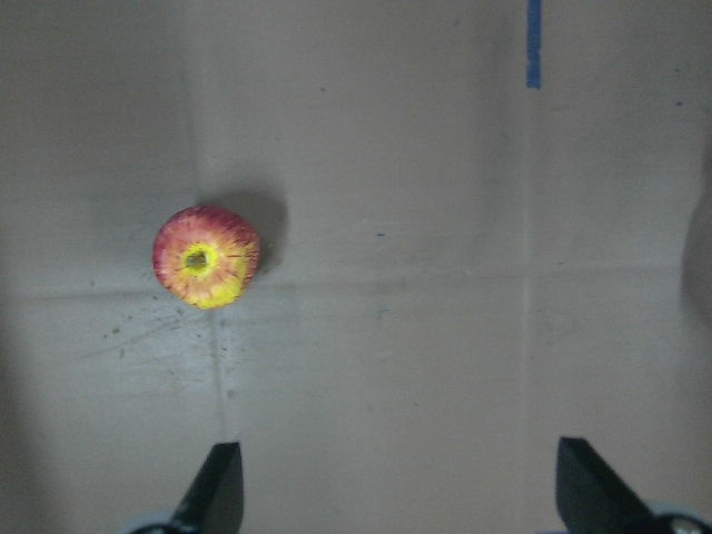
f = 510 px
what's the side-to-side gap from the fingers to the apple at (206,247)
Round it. left by 11 centimetres
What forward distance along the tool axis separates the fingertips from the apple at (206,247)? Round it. 17 centimetres
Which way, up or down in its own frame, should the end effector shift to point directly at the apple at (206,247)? up
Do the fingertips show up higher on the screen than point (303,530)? yes
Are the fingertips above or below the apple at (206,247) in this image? below
